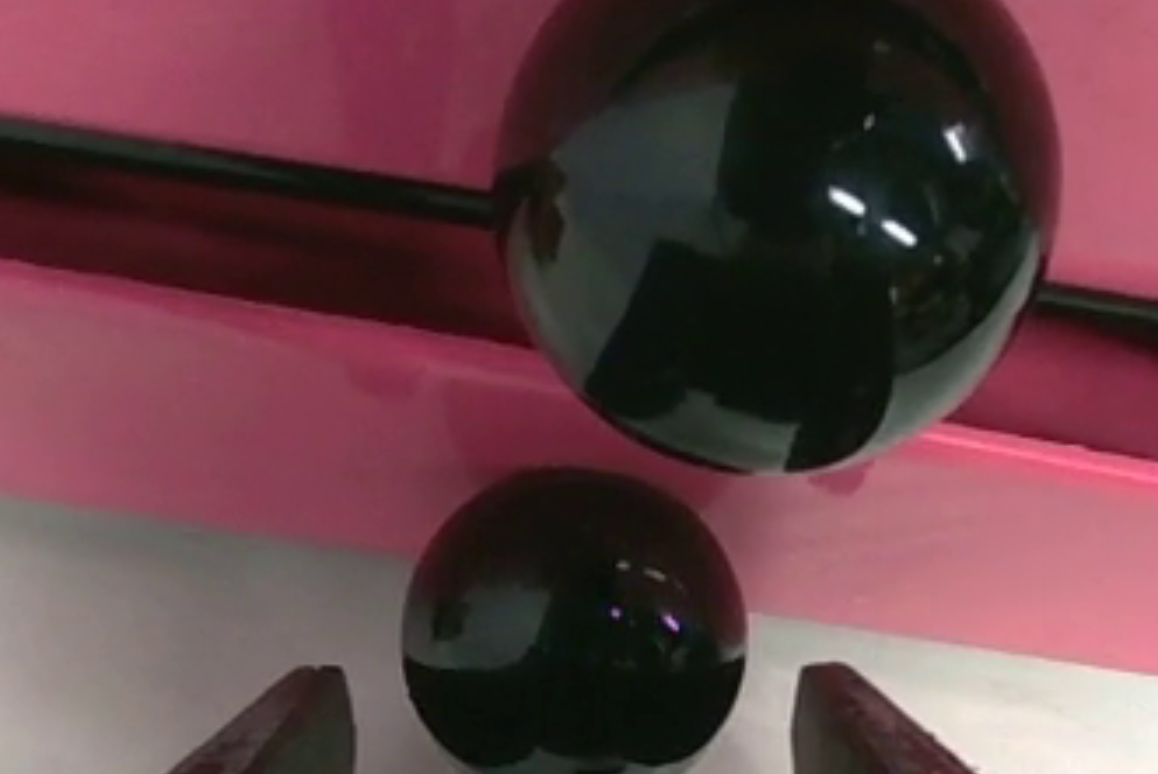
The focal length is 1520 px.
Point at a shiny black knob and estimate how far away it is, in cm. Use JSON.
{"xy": [572, 611], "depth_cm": 11.9}
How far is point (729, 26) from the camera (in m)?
0.071
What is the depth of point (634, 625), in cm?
12.0
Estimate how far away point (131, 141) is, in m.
0.100
